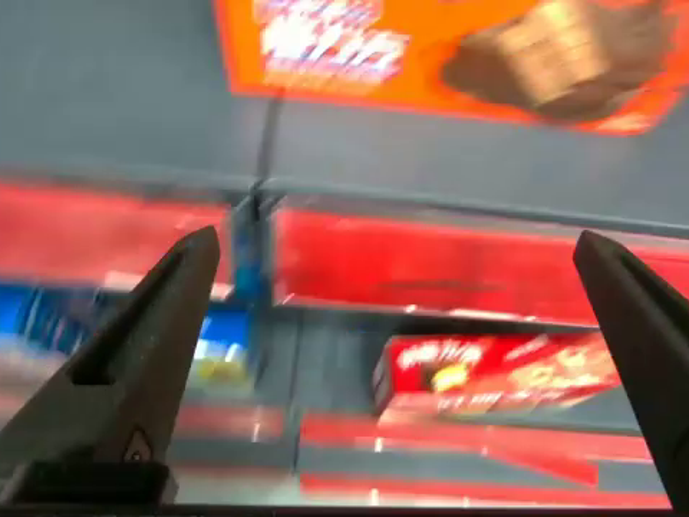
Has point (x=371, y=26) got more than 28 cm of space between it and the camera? No
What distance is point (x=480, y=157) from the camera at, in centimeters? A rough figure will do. Around 18 cm
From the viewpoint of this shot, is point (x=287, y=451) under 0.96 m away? Yes
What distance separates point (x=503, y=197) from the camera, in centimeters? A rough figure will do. Around 17 cm
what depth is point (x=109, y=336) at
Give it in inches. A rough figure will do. Around 3 in
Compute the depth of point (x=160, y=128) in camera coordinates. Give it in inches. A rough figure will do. Around 7 in
